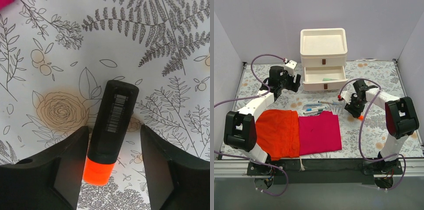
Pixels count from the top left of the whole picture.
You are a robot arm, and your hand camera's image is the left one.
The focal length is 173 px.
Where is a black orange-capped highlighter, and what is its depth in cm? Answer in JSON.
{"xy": [111, 118], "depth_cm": 13.1}
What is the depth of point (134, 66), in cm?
12.2
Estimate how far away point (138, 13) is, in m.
0.105
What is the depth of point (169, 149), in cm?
9.0
